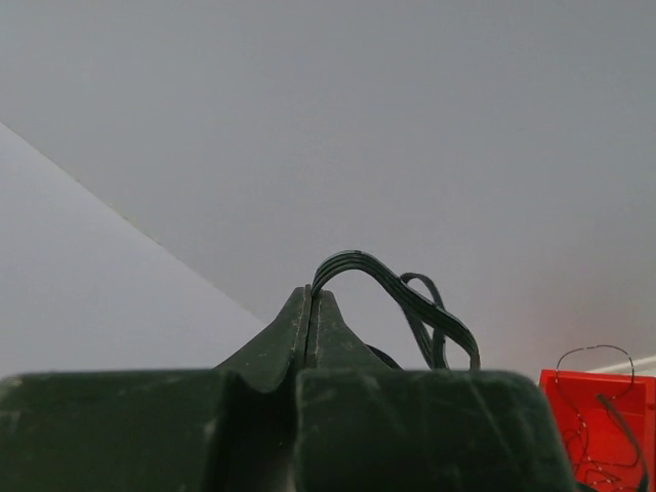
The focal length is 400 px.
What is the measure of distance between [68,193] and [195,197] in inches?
6.15

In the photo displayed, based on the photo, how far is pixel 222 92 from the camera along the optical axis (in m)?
0.385

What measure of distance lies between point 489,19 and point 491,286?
0.299m

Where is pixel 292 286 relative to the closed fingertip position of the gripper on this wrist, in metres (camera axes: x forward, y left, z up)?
(0.408, 0.047, -0.032)

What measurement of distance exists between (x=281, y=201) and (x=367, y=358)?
395 mm

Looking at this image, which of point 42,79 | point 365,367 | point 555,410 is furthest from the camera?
point 555,410

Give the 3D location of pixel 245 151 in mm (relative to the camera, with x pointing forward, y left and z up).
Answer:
(426, 91, 107)

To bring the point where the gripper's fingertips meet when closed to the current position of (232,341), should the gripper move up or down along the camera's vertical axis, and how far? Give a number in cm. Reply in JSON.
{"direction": "down", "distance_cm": 11.2}

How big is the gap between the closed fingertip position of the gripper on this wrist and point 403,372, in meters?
0.116

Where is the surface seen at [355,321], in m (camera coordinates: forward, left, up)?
(0.587, -0.035, -0.101)

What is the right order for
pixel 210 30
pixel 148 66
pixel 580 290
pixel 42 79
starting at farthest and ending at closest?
pixel 580 290 → pixel 42 79 → pixel 148 66 → pixel 210 30

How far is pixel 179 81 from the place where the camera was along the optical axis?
380 mm

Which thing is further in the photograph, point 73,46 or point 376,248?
point 376,248

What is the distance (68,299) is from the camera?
0.433 m

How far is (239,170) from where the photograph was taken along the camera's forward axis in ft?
1.457

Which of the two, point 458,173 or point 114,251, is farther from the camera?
point 114,251

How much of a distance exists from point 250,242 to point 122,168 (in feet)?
0.564

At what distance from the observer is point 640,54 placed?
12.02 inches

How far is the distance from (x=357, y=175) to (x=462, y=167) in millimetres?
107

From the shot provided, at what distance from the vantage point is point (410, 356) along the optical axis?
61.9 centimetres

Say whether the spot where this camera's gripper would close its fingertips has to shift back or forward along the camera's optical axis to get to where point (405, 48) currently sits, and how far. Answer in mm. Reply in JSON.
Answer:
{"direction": "forward", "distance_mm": 182}

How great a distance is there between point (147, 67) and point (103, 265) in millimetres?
240

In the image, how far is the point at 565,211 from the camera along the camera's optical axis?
1.334ft

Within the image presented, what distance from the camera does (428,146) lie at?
0.387m

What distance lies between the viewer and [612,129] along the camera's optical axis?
1.133 ft

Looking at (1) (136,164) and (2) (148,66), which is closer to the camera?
(2) (148,66)

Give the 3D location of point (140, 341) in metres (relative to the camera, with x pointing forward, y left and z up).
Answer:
(0.474, 0.226, -0.107)
